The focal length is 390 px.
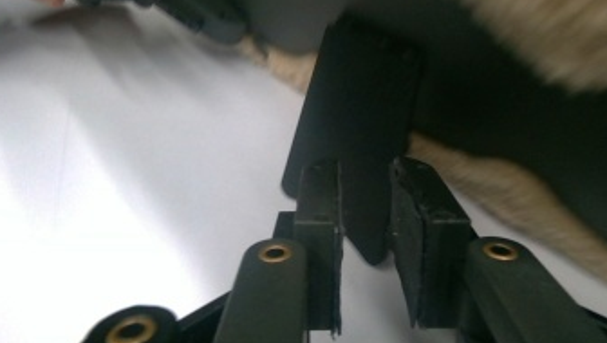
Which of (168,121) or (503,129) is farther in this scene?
(168,121)

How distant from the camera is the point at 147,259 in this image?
150 mm

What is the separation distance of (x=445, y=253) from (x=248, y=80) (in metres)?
0.151

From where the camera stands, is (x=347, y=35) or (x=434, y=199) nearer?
(x=434, y=199)

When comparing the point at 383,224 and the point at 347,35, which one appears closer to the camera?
the point at 383,224

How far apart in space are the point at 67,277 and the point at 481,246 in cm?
14.6

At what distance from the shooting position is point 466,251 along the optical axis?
7.0 cm

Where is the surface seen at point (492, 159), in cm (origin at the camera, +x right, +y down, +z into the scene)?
(6.8, -0.4, 13.6)

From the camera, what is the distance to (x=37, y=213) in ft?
0.555

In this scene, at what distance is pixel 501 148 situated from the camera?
130 mm

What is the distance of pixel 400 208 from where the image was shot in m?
0.088

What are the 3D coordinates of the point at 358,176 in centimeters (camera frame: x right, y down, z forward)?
(1.8, 0.1, 12.5)

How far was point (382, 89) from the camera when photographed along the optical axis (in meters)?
0.133

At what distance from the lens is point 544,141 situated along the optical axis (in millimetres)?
116

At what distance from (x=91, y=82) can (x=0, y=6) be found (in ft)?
0.402

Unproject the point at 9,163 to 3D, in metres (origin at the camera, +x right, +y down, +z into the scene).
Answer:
(-0.133, -0.004, 0.188)

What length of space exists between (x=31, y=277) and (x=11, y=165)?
6.3cm

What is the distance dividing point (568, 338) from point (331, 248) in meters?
0.039

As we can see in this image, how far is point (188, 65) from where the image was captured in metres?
0.212

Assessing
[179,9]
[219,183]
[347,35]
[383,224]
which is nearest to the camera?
[383,224]

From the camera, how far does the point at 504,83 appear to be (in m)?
0.113

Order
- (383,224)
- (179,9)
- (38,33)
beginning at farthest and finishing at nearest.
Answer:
(38,33), (179,9), (383,224)

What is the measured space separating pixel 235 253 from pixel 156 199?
44 mm
